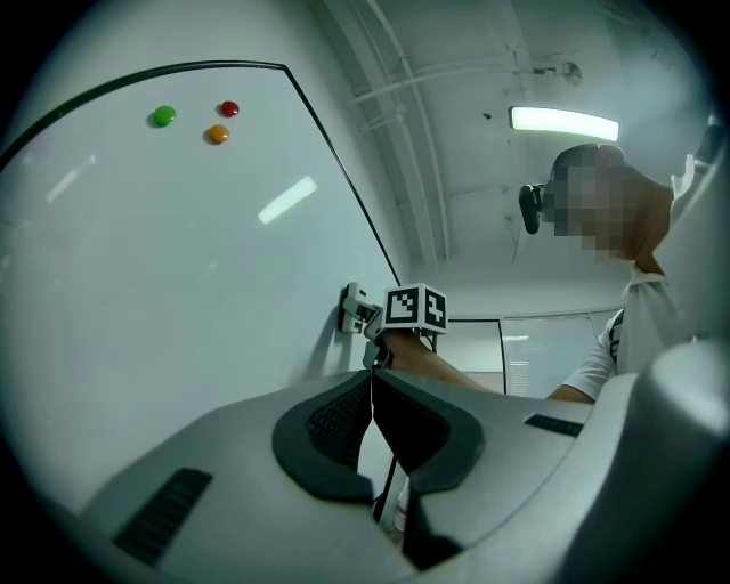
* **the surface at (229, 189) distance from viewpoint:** 0.17 m.
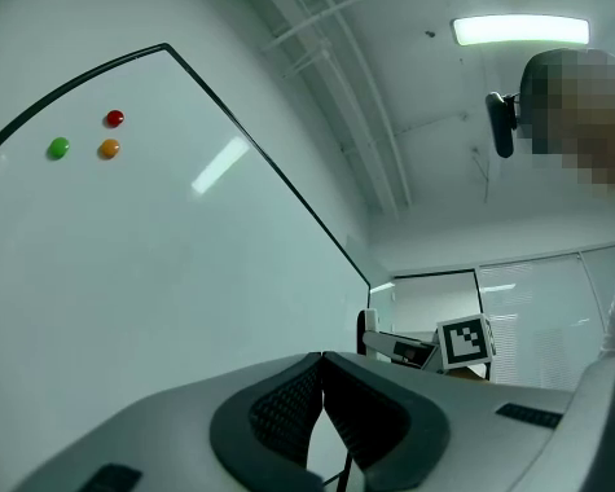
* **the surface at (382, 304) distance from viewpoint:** 1.77 m.
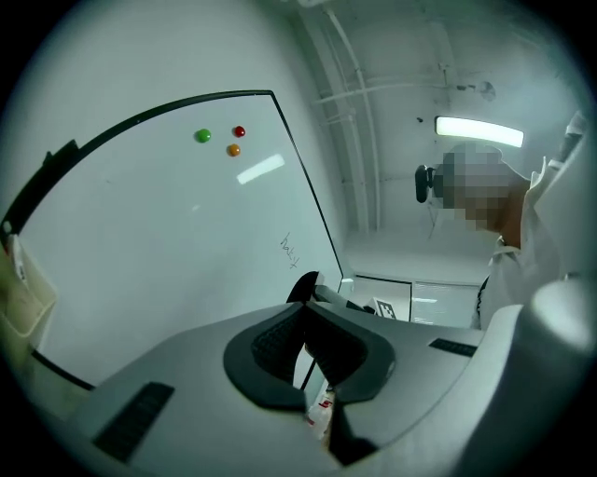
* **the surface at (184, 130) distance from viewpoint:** 0.20 m.
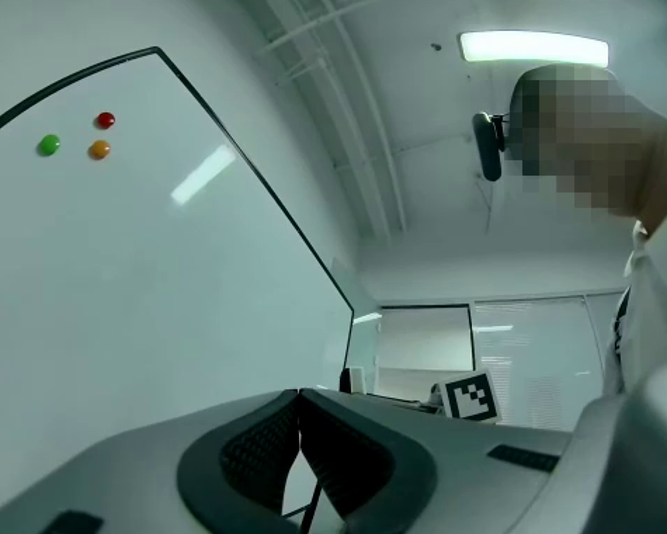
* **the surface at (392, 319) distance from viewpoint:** 2.27 m.
